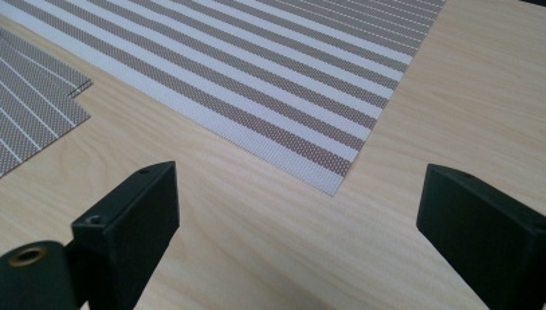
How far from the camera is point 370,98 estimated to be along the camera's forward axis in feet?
0.724

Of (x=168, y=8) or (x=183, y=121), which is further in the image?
(x=168, y=8)

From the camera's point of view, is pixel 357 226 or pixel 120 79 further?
pixel 120 79

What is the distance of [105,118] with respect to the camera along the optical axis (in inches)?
8.20

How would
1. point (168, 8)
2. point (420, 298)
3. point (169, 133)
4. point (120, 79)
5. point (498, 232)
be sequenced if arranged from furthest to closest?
point (168, 8) → point (120, 79) → point (169, 133) → point (420, 298) → point (498, 232)

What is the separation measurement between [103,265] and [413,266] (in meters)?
0.152

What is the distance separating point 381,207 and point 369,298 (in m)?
0.052

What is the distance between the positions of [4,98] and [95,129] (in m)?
0.082

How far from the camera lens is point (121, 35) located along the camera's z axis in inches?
10.17

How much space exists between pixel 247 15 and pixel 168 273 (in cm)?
23.3

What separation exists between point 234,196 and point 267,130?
0.053 meters

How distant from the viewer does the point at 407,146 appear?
0.198 metres

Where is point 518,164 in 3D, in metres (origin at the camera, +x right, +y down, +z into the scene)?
(0.160, 0.006, 0.191)

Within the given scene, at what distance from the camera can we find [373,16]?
0.910 feet

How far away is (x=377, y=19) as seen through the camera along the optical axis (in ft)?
0.902

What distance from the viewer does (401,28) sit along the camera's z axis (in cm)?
26.8

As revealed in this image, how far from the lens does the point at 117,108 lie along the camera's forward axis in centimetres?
21.4

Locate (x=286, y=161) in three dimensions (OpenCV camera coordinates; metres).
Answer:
(0.009, 0.004, 0.191)

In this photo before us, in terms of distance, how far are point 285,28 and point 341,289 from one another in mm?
218

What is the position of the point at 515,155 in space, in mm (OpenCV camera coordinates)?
(162, 0, 195)

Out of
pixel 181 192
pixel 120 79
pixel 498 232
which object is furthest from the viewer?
pixel 120 79

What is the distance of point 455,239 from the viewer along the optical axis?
0.081 meters

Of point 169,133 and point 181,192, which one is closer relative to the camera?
point 181,192
